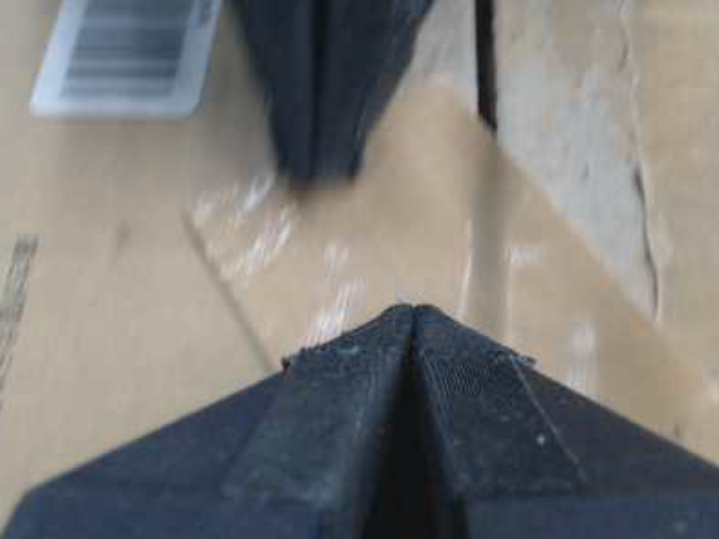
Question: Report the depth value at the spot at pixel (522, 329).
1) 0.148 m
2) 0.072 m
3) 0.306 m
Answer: 1) 0.148 m

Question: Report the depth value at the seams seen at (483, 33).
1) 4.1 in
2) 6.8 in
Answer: 2) 6.8 in

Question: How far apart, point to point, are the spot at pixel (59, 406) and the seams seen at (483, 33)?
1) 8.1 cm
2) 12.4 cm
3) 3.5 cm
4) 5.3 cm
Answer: 1) 8.1 cm

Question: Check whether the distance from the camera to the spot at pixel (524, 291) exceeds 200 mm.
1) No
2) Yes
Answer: 1) No

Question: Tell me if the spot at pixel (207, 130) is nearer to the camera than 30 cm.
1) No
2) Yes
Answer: 2) Yes

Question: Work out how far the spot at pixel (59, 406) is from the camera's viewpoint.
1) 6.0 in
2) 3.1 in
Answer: 1) 6.0 in

